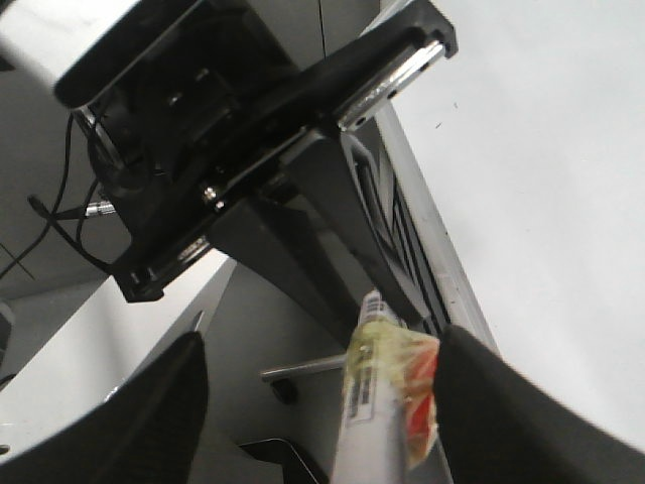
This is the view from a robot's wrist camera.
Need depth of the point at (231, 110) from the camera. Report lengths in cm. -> Approximately 15.8 cm.
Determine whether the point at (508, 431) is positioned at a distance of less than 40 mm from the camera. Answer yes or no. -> no
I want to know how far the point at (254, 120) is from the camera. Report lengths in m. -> 0.158 m.
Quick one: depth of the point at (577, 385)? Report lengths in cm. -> I'd say 23.9 cm.
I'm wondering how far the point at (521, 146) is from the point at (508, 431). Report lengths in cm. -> Roughly 26.4 cm.
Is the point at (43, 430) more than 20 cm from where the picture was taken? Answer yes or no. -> yes
